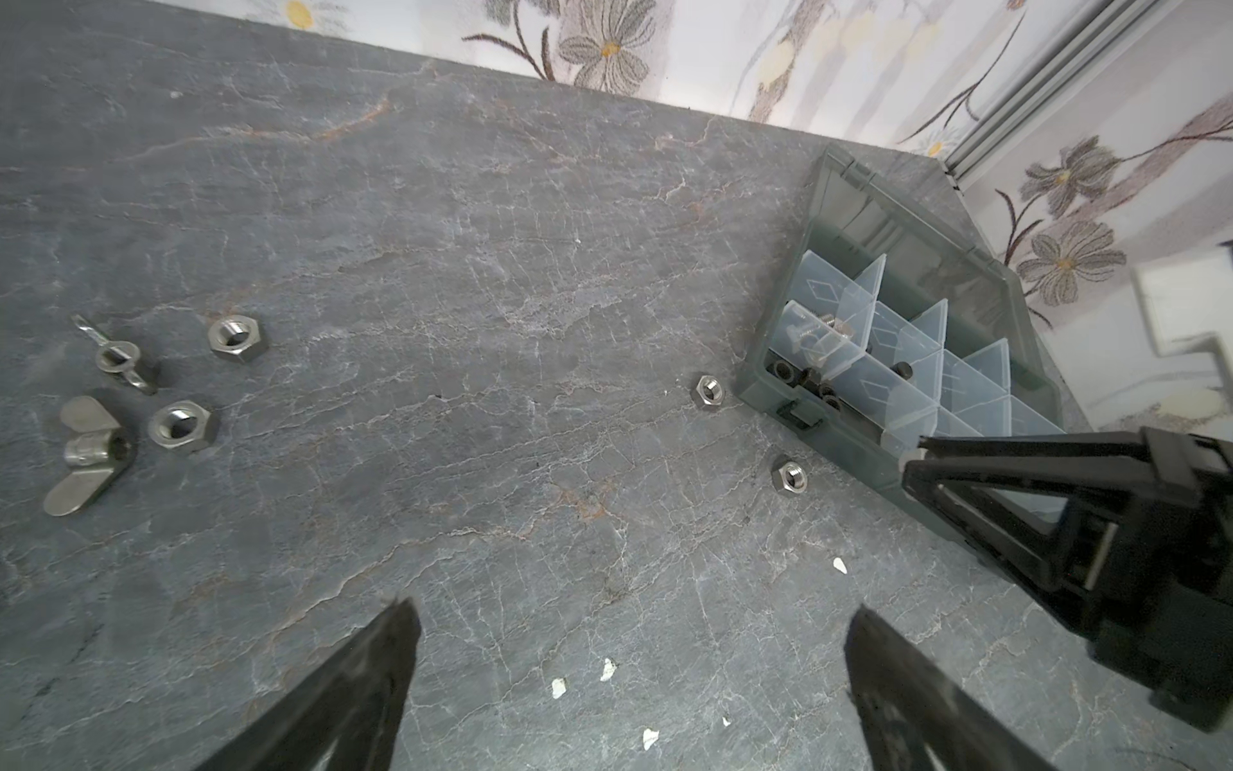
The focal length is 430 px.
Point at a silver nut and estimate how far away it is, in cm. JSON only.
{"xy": [237, 341], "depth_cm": 26.2}
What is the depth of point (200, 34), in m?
0.34
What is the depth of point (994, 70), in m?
0.59
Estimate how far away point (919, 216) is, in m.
0.55
